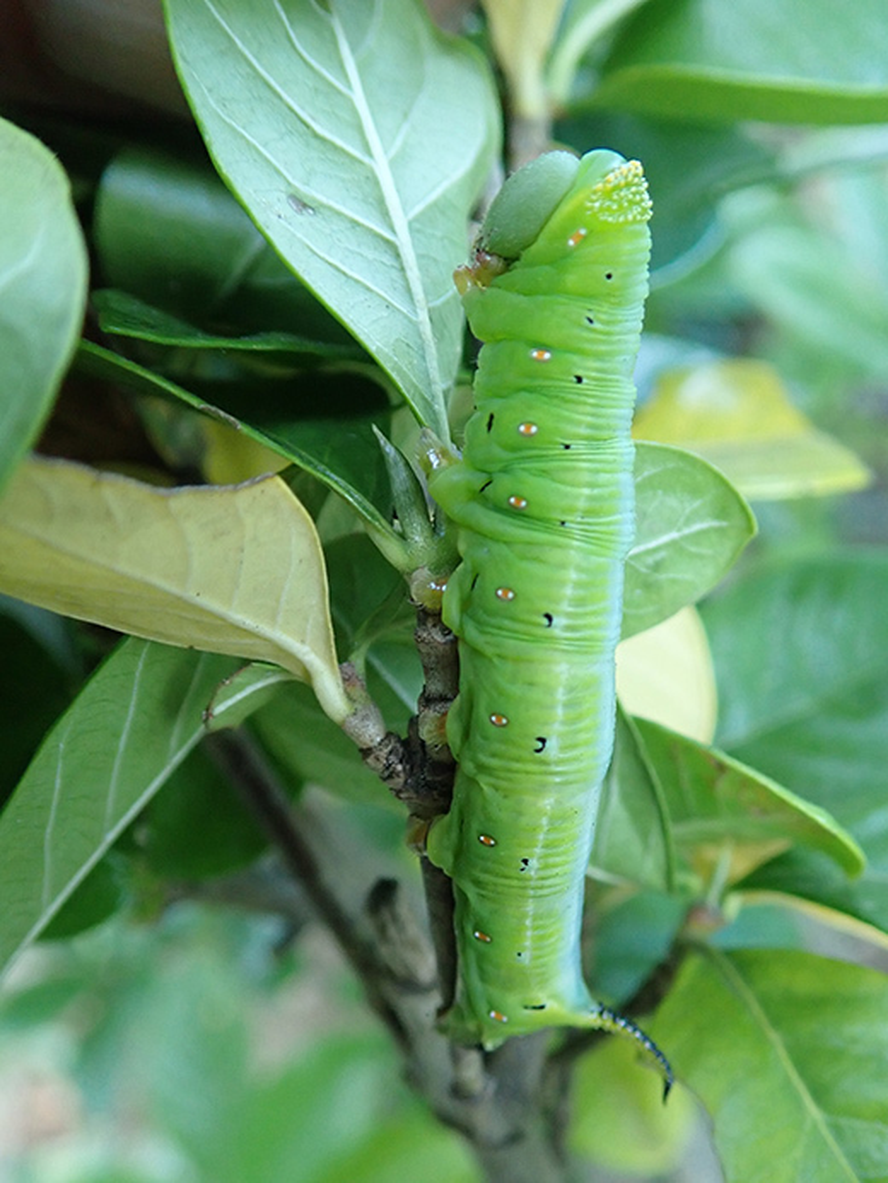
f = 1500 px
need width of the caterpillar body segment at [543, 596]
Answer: 0.010 meters.
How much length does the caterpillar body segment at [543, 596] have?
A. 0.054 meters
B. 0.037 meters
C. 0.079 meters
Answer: A
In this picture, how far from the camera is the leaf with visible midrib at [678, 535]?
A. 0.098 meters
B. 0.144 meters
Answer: A
